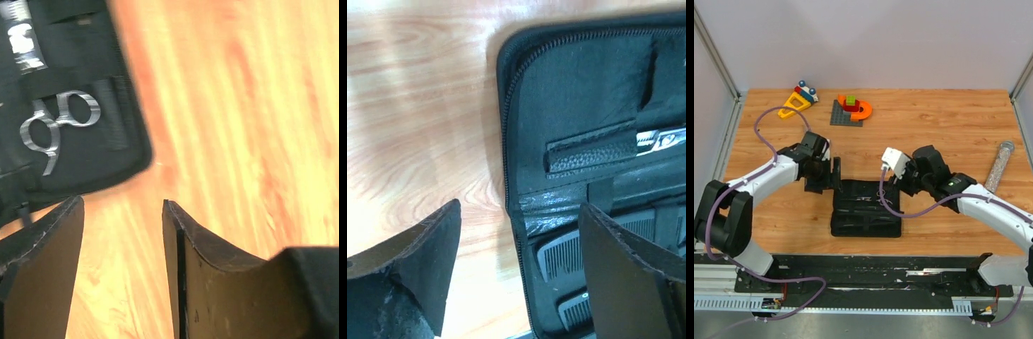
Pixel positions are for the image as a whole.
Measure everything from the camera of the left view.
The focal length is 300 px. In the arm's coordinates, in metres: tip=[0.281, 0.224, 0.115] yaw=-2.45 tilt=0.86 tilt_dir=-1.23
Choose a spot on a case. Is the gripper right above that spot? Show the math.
Case: pixel (113, 163)
Where the gripper would land: (84, 182)
Offset right in the picture ≈ 0.023 m
Offset up in the picture ≈ 0.014 m
Picture right, in the arm's axes = (cos(yaw), sin(yaw)) = (cos(-2.45), sin(-2.45)) = (-0.770, -0.638)
Picture up, in the arm's axes = (-sin(yaw), cos(yaw)) = (0.638, -0.770)
Move = offset right × picture right + offset up × picture up = 0.023 × (-0.770, -0.638) + 0.014 × (0.638, -0.770) = (-0.009, -0.025) m
New position = tip + move = (0.281, 0.224) + (-0.009, -0.025) = (0.272, 0.199) m
Distance to move = √((-0.009)² + (-0.025)²) = 0.027 m
Lined up (within 0.02 m)? 0.027 ≥ 0.02, so no
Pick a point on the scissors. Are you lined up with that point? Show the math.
Scissors: pixel (56, 123)
Where the gripper would land: (84, 182)
Offset right in the picture ≈ -0.021 m
Offset up in the picture ≈ 0.043 m
Picture right, in the arm's axes = (cos(yaw), sin(yaw)) = (cos(-2.45), sin(-2.45)) = (-0.770, -0.638)
Picture up, in the arm's axes = (-sin(yaw), cos(yaw)) = (0.638, -0.770)
Move = offset right × picture right + offset up × picture up = -0.021 × (-0.770, -0.638) + 0.043 × (0.638, -0.770) = (0.044, -0.020) m
New position = tip + move = (0.281, 0.224) + (0.044, -0.020) = (0.325, 0.204) m
Distance to move = √(0.044² + (-0.020)²) = 0.048 m
Lined up (within 0.02 m)? 0.048 ≥ 0.02, so no
